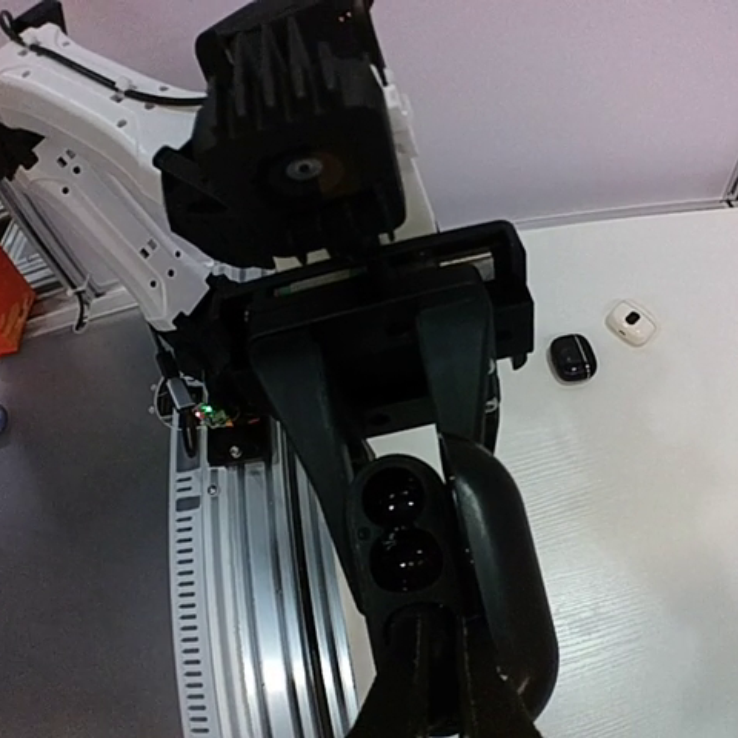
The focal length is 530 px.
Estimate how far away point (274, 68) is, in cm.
8.0
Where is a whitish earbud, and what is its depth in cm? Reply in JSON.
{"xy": [631, 322], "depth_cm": 56.2}
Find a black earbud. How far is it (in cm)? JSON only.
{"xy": [571, 359], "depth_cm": 53.6}
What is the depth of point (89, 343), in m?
0.605
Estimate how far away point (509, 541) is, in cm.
9.3
